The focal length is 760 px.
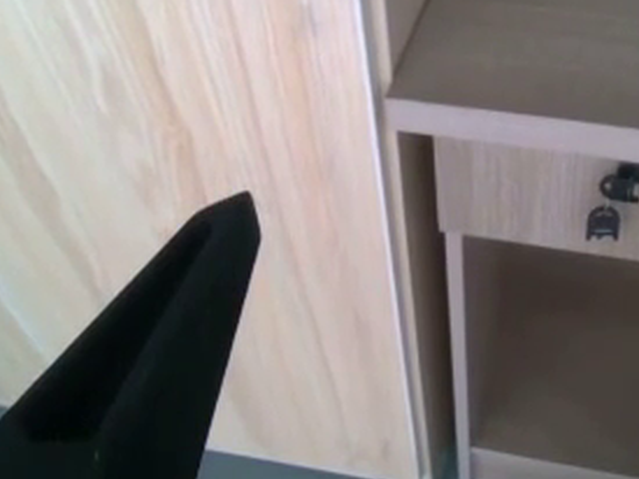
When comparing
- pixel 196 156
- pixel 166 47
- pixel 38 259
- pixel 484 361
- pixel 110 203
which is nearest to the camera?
pixel 166 47

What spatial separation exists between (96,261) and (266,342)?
17.0 cm

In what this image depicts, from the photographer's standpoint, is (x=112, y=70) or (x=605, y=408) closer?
(x=112, y=70)

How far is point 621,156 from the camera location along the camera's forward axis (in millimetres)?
466

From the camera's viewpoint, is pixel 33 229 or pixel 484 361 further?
pixel 484 361

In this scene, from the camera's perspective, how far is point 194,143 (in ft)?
1.91

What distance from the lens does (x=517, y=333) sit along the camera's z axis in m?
0.99

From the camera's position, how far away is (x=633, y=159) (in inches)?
18.28

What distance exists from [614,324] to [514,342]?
0.14m

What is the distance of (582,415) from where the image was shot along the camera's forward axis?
0.91 m

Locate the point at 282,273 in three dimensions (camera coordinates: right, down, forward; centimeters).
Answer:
(-2.9, 3.0, 67.3)

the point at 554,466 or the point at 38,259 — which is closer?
the point at 38,259

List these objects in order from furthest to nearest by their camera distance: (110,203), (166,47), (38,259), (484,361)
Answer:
1. (484,361)
2. (38,259)
3. (110,203)
4. (166,47)

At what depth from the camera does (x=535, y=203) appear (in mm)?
539

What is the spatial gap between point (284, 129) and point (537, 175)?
0.18 metres

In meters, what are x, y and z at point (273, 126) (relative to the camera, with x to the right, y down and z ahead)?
(-0.030, -0.078, 0.548)

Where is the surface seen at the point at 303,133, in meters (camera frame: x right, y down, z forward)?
(-0.009, -0.073, 0.545)

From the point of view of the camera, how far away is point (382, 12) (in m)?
0.47

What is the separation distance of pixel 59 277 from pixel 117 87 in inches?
10.70

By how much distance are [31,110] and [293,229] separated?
207mm

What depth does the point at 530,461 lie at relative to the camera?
89.5 cm

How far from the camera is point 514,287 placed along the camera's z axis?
103.5 centimetres

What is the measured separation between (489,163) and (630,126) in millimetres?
105
